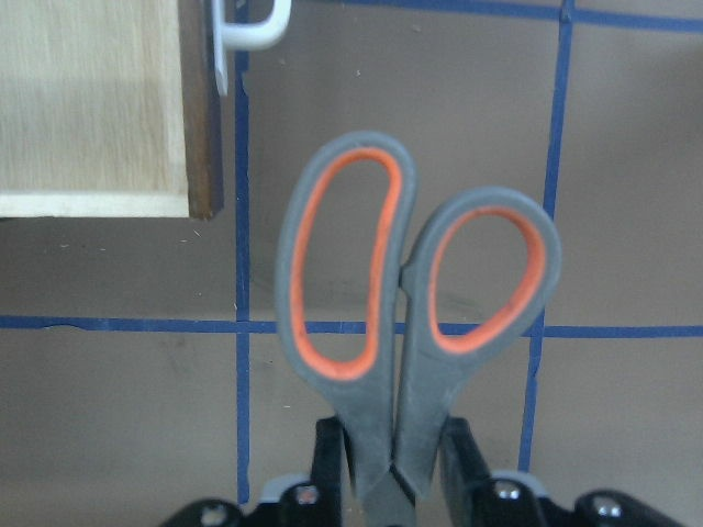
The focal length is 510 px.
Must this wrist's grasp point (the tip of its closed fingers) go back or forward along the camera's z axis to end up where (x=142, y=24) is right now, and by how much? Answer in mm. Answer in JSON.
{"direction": "forward", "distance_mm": 84}

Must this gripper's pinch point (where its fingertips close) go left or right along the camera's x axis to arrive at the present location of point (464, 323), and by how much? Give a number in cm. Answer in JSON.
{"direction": "right", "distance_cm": 7.7}

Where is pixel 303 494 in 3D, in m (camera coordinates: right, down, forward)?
(-0.011, 0.050, 0.112)

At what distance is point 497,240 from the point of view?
15.65 inches

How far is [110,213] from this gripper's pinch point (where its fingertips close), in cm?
14.9

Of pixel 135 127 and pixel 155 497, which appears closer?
pixel 135 127

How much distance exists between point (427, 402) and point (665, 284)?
1.171 ft

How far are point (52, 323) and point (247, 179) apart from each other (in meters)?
0.18

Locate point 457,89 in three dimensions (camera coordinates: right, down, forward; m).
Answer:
(0.077, -0.130, 0.375)

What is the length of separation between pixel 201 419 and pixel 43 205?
0.805 ft

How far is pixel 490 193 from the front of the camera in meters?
0.15

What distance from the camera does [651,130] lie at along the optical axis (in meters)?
0.39

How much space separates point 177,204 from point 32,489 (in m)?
0.33

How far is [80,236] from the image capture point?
374 mm

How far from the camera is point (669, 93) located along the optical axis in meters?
0.39

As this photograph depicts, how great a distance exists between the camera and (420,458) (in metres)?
0.15

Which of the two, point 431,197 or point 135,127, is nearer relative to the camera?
point 135,127

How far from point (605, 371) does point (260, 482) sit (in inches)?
11.83

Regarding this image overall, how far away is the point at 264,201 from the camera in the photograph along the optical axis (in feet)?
1.24

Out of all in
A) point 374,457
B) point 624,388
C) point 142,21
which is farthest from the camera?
point 624,388

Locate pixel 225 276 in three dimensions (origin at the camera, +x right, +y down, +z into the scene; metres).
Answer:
(-0.096, 0.008, 0.386)

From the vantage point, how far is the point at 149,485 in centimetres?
41.1

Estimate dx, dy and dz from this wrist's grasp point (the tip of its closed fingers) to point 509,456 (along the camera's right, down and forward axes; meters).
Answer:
(0.120, 0.104, 0.271)

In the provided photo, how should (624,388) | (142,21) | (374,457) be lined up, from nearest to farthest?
(374,457)
(142,21)
(624,388)

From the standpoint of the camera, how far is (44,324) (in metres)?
0.38

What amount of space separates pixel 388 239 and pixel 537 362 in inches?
12.62

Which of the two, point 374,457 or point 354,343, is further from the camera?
point 354,343
